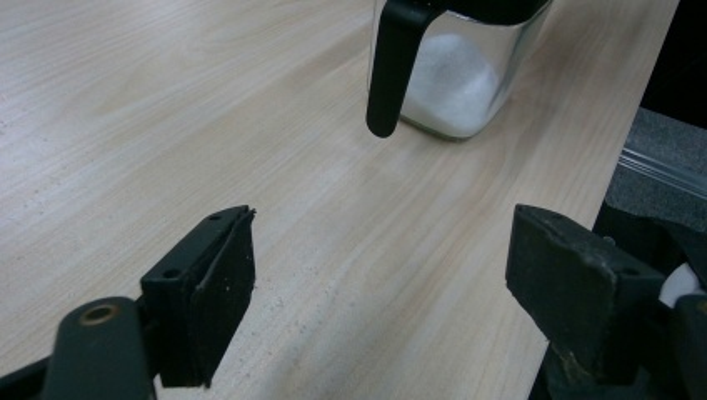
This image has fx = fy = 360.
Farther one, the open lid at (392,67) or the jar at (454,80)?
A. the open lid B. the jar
B.
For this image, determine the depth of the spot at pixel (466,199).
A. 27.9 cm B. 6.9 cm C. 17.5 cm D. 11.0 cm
C.
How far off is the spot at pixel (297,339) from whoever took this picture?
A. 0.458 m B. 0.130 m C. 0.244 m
B.
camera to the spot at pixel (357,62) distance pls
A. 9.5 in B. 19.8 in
A.
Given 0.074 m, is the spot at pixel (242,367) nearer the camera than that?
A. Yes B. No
B.
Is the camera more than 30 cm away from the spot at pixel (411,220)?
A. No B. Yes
A.
